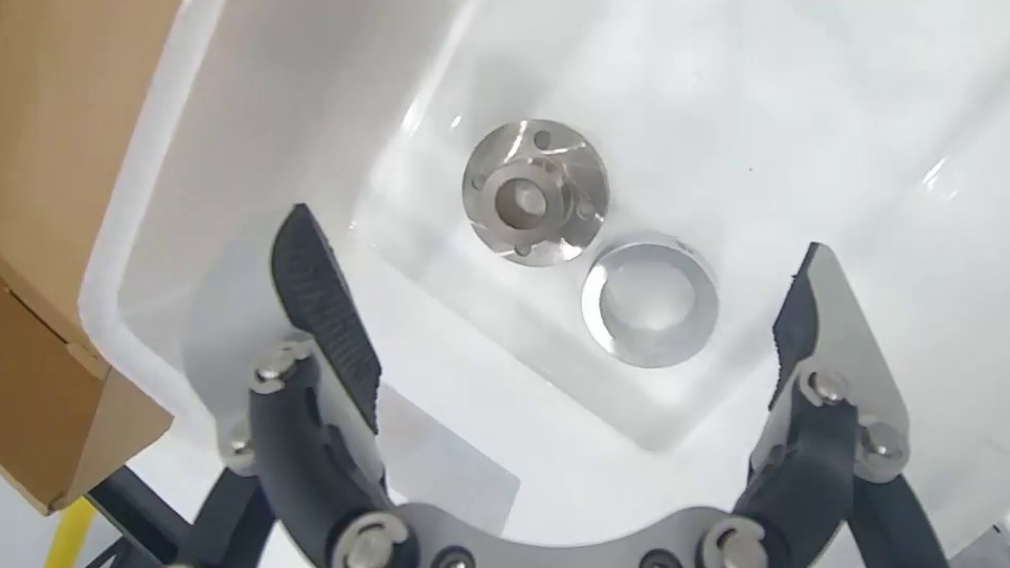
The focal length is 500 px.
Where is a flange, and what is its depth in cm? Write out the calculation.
Pixel: (587, 190)
Edges: (462, 193), (609, 193)
Apparent size = 609 - 462 = 147 px
Actual size ~ 5.4 cm
Depth = focal length * actual size / apparent size = 500 * 5.4 / 147 = 18.4 cm
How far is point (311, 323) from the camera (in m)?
0.093
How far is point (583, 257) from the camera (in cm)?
20.2
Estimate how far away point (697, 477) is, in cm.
21.3
